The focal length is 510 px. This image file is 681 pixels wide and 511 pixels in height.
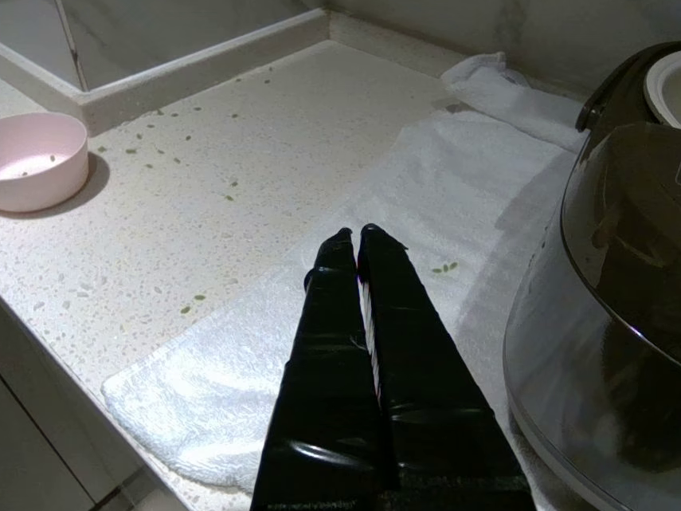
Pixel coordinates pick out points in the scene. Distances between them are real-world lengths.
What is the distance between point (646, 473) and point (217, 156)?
0.470m

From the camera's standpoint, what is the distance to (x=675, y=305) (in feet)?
0.622

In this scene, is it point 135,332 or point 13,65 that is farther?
point 13,65

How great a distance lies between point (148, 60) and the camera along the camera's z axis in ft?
1.981

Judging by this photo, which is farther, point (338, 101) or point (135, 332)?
point (338, 101)

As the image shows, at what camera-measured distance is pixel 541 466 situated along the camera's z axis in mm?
313

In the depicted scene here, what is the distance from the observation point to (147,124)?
60.1 cm

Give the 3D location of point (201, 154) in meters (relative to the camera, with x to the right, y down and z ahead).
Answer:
(-0.152, -0.109, 0.562)

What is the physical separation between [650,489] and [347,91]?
0.568 m

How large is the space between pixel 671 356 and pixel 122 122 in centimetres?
58.4

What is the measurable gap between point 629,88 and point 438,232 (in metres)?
0.184

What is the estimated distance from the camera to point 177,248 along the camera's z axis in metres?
0.451

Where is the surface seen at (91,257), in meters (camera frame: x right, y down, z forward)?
(-0.214, 0.002, 0.437)

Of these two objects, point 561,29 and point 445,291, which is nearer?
point 445,291

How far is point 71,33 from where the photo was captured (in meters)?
0.521

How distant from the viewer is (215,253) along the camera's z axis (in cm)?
44.8

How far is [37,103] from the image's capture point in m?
0.621
